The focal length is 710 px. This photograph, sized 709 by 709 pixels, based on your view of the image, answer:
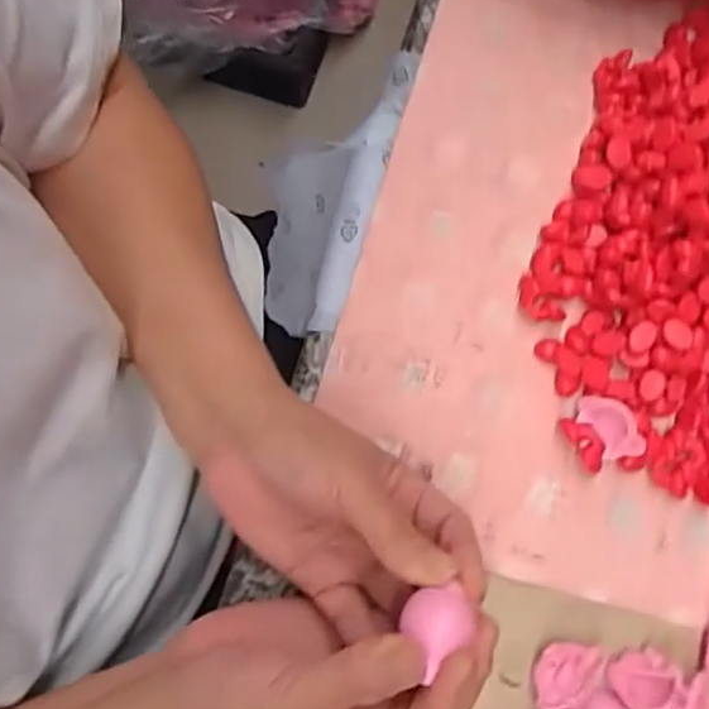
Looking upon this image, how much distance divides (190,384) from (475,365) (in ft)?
0.47

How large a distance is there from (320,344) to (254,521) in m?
0.10

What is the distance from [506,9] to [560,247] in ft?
0.55

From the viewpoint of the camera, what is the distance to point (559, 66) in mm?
409

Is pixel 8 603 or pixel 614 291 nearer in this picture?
pixel 8 603

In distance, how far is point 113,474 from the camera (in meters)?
0.36

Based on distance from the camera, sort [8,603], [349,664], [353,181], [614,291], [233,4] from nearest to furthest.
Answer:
[349,664] → [8,603] → [614,291] → [353,181] → [233,4]

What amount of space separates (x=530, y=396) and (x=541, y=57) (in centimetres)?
20.9

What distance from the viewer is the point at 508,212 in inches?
15.06

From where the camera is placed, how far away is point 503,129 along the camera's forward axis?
1.298 ft

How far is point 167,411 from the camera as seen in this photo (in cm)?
34.8

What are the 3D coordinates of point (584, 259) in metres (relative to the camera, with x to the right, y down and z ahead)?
(0.125, -0.052, 0.370)

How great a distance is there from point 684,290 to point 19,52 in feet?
1.07

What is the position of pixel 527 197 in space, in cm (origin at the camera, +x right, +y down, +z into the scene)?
(9.8, -8.8, 38.4)

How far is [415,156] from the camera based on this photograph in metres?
0.39

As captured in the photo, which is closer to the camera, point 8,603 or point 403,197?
point 8,603

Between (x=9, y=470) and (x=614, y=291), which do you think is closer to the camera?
(x=9, y=470)

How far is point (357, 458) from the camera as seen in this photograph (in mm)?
322

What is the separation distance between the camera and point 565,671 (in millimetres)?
340

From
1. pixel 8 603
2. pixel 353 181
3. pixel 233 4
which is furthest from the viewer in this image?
pixel 233 4

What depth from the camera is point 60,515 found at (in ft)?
1.10

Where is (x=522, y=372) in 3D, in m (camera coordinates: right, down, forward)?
(0.090, 0.008, 0.370)

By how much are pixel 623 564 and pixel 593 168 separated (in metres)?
0.21
